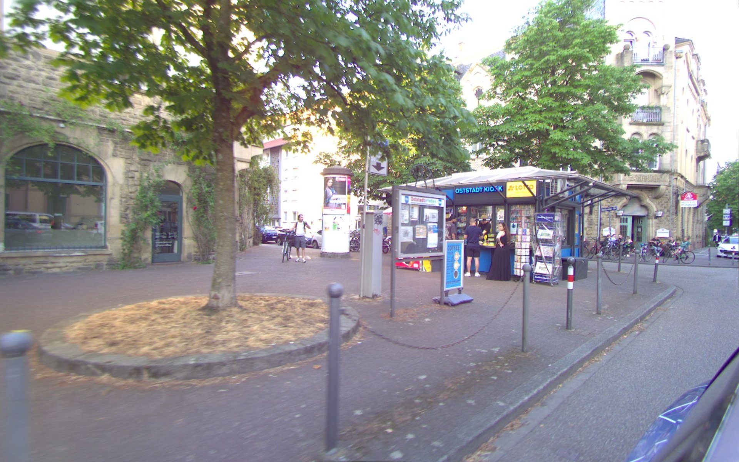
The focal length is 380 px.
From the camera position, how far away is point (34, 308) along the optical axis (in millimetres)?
6292

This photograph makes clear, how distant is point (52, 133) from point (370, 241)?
9.06 m

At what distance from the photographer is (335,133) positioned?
472 cm

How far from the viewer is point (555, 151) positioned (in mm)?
15690

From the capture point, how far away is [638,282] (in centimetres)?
1062

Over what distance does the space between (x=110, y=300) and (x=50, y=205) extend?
1035 cm

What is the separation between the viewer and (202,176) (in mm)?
12949

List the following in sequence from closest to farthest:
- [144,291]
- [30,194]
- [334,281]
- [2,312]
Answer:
[2,312]
[144,291]
[334,281]
[30,194]

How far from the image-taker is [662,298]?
829 cm

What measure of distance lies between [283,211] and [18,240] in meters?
40.8

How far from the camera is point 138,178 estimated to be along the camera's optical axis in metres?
11.8

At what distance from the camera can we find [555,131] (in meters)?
13.6

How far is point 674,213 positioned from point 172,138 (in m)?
29.8

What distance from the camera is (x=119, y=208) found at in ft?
37.7

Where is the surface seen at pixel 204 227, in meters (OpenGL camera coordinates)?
(-5.56, -0.04, -13.28)

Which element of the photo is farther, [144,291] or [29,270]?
[29,270]

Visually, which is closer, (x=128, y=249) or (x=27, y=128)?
(x=27, y=128)

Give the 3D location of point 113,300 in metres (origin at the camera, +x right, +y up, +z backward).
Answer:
(-4.59, -1.29, -6.99)

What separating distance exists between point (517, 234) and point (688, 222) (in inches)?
1095

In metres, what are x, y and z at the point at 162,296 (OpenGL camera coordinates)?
(-3.51, -1.17, -6.62)

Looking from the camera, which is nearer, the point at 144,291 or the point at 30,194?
the point at 144,291

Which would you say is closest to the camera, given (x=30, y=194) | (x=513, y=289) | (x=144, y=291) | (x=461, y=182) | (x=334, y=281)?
(x=144, y=291)

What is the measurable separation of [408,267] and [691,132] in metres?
28.3
